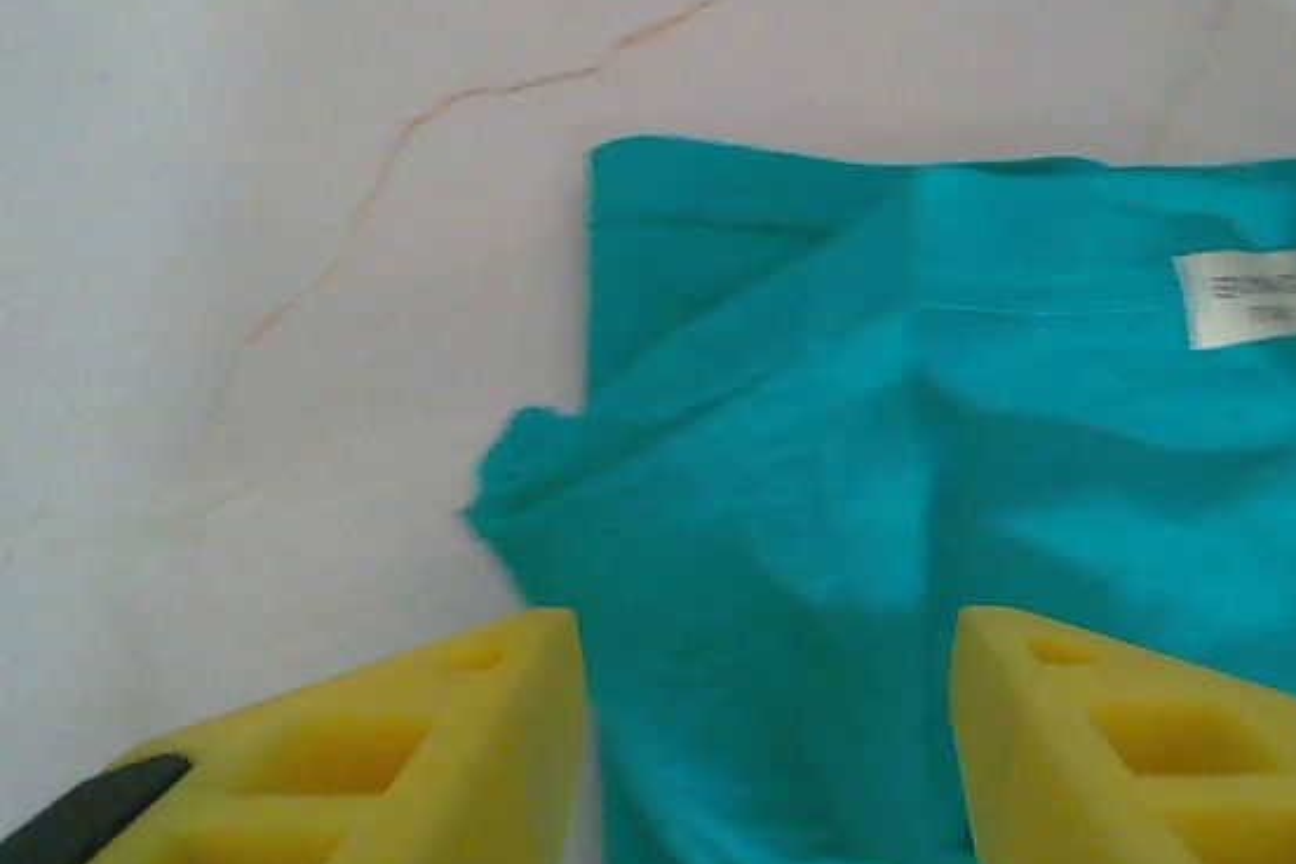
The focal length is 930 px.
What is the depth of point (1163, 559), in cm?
15.2
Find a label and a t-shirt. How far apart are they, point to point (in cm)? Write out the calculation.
Label: pixel (1264, 294), depth ≈ 15.9 cm
T-shirt: pixel (1010, 454), depth ≈ 15.3 cm
Difference in the image plane ≈ 5.3 cm
Depth difference = 15.9 − 15.3 = 0.6 cm
Straight-line distance = √(difference in the image plane² + depth difference²) = √(5.3² + 0.6²) = 5.3 cm
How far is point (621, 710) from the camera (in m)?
0.121
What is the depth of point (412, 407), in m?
0.169
